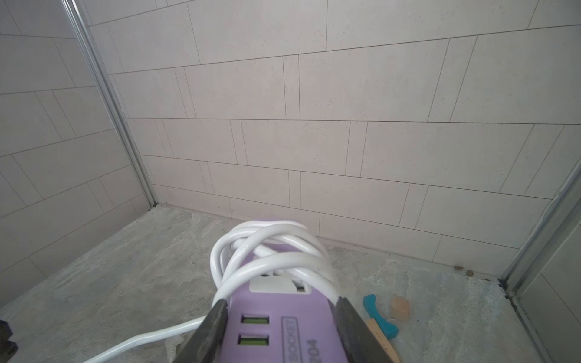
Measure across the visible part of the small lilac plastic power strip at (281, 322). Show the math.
Real span ≈ 4.0 cm
Opposite edges: (227, 322), (333, 322)
Span in pixels = 333 - 227 = 106 px
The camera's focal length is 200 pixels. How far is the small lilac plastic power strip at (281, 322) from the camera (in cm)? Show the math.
Distance = focal length · real span / span in pixels = 200 · 4.0 / 106 = 7.5 cm
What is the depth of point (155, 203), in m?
0.893
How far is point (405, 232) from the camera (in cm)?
54.0
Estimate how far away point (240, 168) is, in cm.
64.5
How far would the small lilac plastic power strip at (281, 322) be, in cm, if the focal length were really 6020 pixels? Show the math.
Distance = focal length · real span / span in pixels = 6020 · 4.0 / 106 = 227.2 cm
